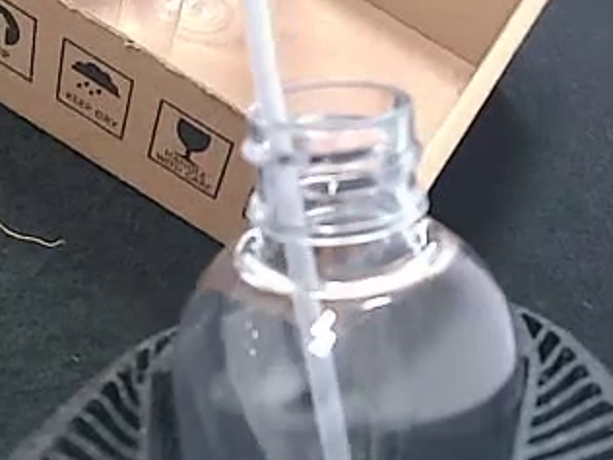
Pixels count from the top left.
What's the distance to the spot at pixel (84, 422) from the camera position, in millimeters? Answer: 102 millimeters
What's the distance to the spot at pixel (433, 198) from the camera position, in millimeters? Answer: 283 millimeters
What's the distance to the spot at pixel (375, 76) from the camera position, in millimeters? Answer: 314 millimeters
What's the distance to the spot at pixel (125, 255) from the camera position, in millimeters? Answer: 238 millimeters
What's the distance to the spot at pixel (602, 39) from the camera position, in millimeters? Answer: 368 millimeters
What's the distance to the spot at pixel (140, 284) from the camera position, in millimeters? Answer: 234 millimeters
